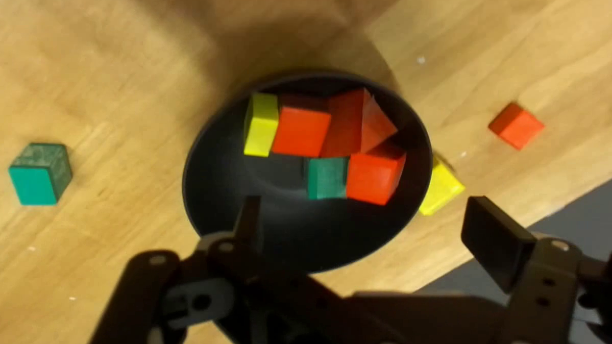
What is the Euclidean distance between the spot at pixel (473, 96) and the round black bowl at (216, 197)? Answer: 22.4 cm
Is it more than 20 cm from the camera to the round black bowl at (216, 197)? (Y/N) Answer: Y
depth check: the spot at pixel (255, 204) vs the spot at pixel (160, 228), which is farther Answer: the spot at pixel (160, 228)
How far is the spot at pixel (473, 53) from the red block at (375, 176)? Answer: 12.3 cm
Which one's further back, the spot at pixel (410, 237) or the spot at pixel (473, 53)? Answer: the spot at pixel (410, 237)
